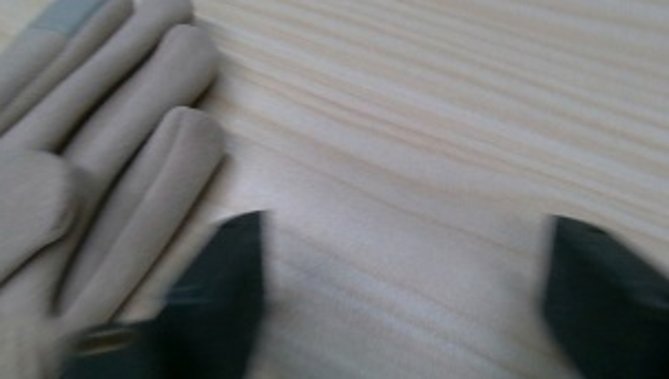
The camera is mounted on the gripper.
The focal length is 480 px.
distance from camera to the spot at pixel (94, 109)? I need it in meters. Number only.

0.121

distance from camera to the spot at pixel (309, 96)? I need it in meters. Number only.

0.144

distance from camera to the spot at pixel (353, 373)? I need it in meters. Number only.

0.101

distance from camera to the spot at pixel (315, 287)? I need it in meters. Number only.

0.112

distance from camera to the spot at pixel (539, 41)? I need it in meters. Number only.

0.153

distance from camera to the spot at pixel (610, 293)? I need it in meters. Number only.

0.068

